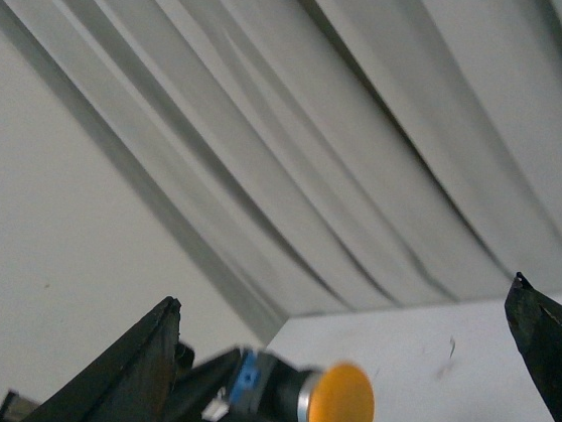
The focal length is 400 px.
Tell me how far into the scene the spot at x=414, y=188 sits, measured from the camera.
506 mm

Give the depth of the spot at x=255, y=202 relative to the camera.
729 mm

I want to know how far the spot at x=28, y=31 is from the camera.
843 mm

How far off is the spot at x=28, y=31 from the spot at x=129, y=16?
388 mm

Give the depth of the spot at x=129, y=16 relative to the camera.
606 mm

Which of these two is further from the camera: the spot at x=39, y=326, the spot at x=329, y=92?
The spot at x=39, y=326

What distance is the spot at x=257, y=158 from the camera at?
645 mm

